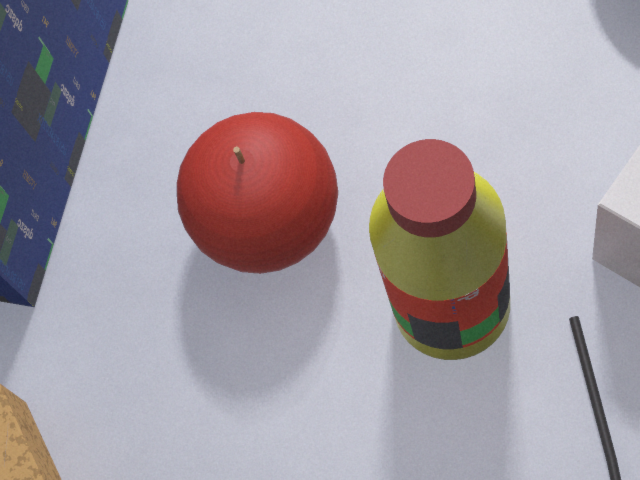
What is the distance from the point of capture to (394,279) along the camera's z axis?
0.464 meters

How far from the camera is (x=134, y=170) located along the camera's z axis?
589 millimetres

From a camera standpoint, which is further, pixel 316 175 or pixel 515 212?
pixel 515 212

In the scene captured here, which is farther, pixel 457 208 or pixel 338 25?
pixel 338 25

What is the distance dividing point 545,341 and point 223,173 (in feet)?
0.479

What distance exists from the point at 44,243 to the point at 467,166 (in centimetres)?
22.1

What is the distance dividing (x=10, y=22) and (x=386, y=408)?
0.213 meters

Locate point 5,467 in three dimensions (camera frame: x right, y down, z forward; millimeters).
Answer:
(-123, 89, 513)

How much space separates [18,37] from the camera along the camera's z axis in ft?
1.704

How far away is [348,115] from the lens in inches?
22.95

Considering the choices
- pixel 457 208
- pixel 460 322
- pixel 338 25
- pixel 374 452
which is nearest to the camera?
pixel 457 208

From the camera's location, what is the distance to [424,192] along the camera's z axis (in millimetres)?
428

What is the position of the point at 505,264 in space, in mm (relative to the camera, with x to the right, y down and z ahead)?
(68, 9, 481)

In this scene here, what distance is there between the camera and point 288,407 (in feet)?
1.762

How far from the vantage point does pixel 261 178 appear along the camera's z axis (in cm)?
51.1

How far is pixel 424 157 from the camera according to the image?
433 mm

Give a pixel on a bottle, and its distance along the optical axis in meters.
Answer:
[442, 251], 0.443 meters

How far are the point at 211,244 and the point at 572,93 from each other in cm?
17.3
